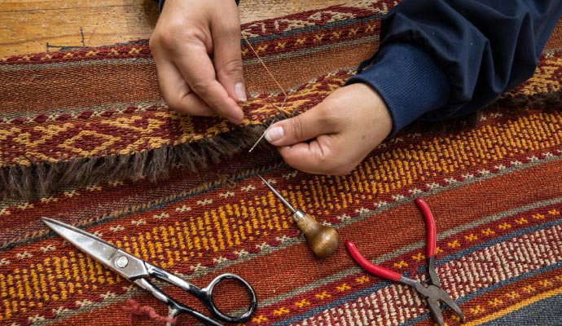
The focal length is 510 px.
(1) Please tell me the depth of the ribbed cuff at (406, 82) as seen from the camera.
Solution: 17.1 in.
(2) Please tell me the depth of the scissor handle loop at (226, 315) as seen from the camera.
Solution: 16.7 in.
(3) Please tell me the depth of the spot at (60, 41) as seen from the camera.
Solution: 19.2 in.
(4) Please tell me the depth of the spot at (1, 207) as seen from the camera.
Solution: 17.2 in.
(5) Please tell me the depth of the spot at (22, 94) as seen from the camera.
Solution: 17.5 in.
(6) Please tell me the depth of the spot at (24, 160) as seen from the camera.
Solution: 16.9 in.
